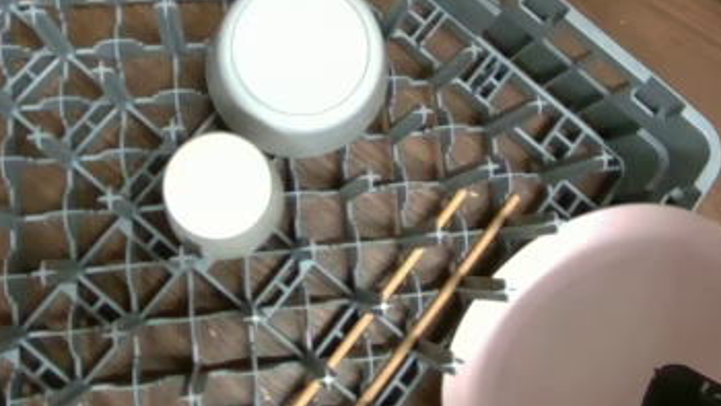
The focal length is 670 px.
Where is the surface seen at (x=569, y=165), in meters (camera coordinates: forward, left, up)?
(0.496, -0.152, 0.028)

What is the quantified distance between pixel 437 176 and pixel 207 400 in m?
0.220

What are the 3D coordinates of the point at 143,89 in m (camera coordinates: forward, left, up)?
(0.456, 0.152, 0.079)

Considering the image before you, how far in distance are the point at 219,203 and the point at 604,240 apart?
0.239m

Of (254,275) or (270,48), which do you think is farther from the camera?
(254,275)

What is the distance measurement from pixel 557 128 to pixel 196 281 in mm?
284

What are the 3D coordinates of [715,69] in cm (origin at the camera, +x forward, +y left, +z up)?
(55.2, -28.9, 11.0)

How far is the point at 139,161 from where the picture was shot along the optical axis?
450mm

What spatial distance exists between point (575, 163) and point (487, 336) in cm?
14.9

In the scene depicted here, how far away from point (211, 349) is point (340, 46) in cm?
21.4

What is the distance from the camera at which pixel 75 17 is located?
45.2 centimetres

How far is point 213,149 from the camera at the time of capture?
1.165ft

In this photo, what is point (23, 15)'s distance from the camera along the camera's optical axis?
17.19 inches

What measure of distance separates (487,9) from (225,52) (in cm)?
19.2

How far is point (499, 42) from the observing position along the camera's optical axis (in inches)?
19.31

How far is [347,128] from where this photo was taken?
409mm

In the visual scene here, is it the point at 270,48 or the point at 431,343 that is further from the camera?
the point at 431,343

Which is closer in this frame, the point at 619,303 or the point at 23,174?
the point at 619,303

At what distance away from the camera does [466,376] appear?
0.422 meters

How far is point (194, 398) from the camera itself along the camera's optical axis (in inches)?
16.88

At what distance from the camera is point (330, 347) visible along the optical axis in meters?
0.456
